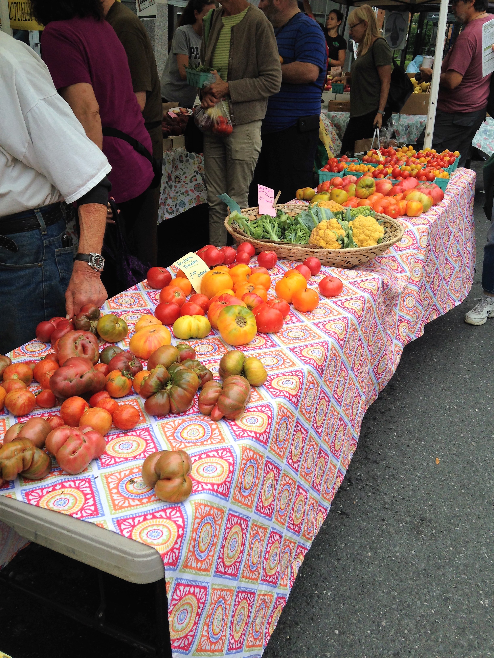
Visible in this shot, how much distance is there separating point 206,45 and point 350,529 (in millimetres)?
3455

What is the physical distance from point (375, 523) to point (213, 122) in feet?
9.38

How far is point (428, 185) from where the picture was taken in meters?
3.51

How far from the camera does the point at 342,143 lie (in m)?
6.13

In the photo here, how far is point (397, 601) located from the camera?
1.85 metres

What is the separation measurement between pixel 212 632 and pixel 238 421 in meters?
0.46

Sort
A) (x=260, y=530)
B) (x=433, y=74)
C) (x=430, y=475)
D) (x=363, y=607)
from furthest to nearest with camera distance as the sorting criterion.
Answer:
(x=433, y=74) → (x=430, y=475) → (x=363, y=607) → (x=260, y=530)

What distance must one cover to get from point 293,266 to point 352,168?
206 cm

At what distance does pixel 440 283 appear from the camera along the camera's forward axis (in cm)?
327

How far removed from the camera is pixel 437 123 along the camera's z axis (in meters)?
5.72

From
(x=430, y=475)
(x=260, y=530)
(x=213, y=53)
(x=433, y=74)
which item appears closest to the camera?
(x=260, y=530)

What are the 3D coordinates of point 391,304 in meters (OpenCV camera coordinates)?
(0.69, -0.12, 2.44)

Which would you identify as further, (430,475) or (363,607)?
(430,475)

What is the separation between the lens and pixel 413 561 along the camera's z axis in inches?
79.6

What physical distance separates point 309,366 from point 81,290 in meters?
0.81

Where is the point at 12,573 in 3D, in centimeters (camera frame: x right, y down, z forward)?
(-69, 72, 149)

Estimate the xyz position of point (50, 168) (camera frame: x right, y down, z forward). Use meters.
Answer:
(-0.62, -0.50, 1.59)

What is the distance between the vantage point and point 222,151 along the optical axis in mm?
3971

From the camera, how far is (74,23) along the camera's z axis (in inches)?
81.7

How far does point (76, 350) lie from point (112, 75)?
5.13 feet

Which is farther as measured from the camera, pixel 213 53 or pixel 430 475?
pixel 213 53

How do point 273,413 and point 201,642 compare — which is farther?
point 273,413

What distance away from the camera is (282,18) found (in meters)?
3.95
